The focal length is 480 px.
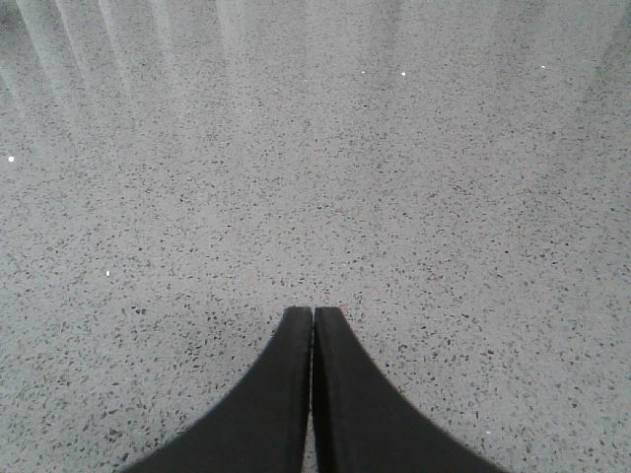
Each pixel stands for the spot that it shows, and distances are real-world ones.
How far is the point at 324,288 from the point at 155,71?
0.977 ft

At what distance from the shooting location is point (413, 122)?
404 mm

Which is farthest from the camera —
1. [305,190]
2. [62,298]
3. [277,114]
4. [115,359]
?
[277,114]

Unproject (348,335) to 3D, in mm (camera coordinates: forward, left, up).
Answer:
(99, -7, -22)

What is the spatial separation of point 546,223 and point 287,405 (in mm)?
297

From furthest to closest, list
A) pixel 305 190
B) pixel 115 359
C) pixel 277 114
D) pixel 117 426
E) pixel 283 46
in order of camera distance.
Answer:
pixel 283 46, pixel 277 114, pixel 305 190, pixel 115 359, pixel 117 426

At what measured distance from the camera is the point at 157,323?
0.901 ft

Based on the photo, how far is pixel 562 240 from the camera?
31.4cm

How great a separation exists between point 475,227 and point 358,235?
0.078 meters

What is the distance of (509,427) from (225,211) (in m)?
0.213

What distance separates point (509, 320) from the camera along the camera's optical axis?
0.273 meters

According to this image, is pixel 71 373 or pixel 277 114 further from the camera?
pixel 277 114

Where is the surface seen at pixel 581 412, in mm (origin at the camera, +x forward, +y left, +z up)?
(238, -131, -91)

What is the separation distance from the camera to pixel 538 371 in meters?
0.252

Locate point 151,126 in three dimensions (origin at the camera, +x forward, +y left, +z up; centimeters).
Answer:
(40.5, 13.4, 8.2)

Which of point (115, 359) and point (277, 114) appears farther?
point (277, 114)

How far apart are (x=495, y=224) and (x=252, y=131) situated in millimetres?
201

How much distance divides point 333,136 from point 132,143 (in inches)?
6.34

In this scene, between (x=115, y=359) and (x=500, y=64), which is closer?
(x=115, y=359)

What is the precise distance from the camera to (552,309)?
0.278 m

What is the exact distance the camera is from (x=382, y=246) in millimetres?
311

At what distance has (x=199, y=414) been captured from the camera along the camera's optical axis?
0.237 meters

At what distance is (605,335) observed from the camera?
26.6 centimetres
